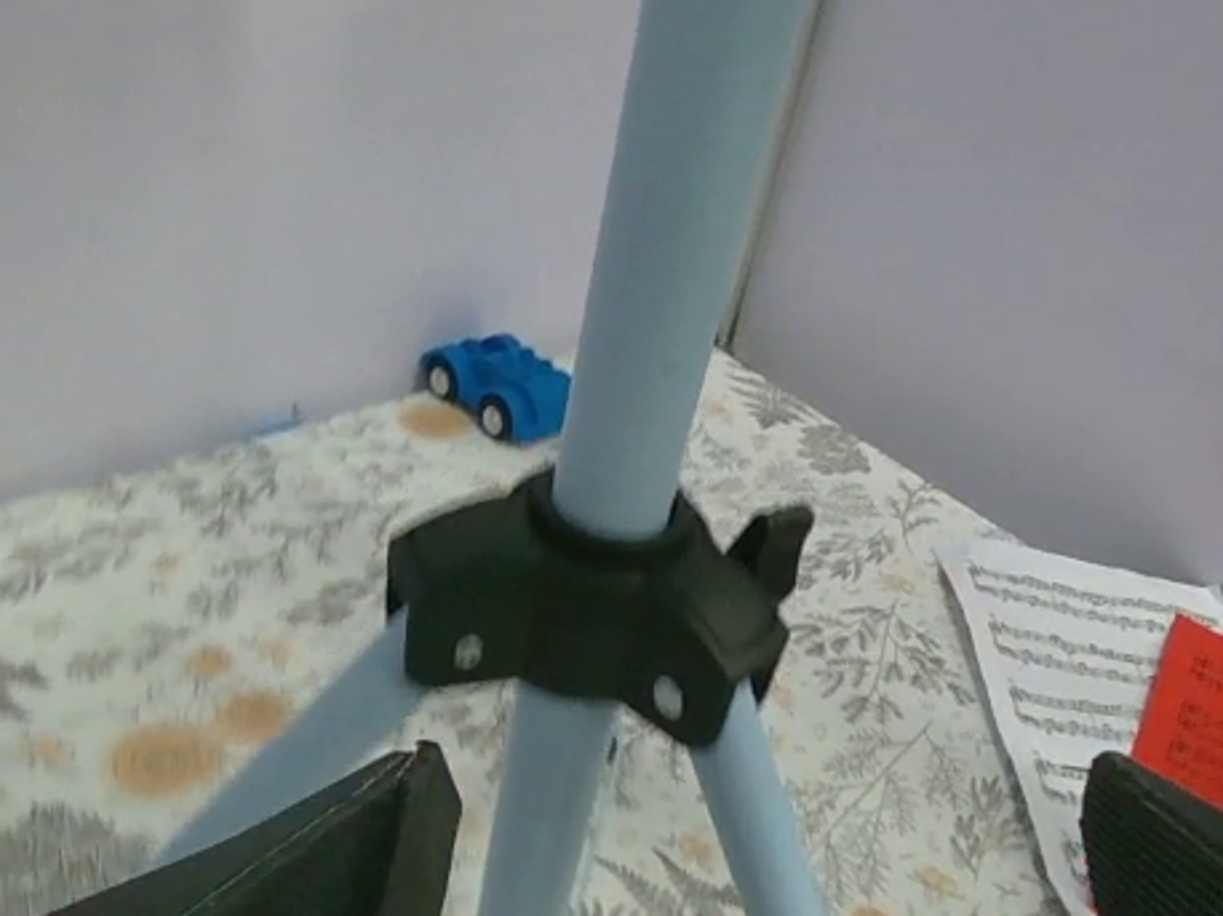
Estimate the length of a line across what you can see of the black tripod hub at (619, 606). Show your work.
True span: about 6.2 cm
Edge pixels: (388, 572), (786, 632)
Span in pixels = sqrt((786 - 388)^2 + (632 - 572)^2) = 402 px
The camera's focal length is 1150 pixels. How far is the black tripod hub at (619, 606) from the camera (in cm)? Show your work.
Depth = focal length * true span / span in pixels = 1150 * 6.2 / 402 = 17.7 cm
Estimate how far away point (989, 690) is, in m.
0.620
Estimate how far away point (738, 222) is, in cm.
15.3
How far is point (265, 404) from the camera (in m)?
0.628
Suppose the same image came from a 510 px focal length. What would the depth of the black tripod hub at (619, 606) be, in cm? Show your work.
Depth = focal length * true span / span in pixels = 510 * 6.2 / 402 = 7.9 cm
